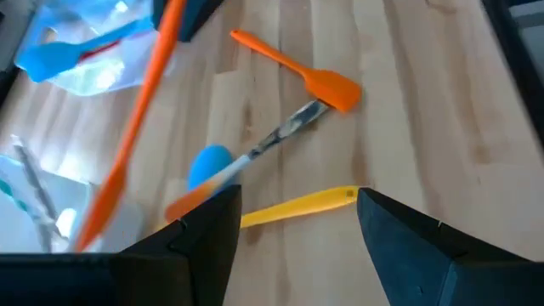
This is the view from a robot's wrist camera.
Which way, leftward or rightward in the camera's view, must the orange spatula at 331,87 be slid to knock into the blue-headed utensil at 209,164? leftward
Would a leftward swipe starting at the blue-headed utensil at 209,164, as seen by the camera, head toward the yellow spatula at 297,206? no
